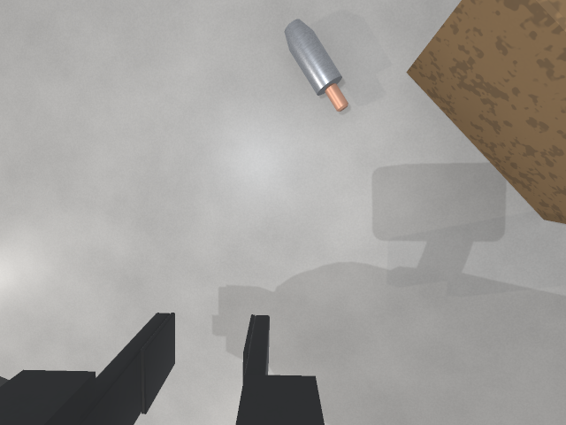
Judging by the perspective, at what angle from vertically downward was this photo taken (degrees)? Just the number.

10

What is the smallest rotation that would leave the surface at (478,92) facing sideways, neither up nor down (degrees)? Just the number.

0

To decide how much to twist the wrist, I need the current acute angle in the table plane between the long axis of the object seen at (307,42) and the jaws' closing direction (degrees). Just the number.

56

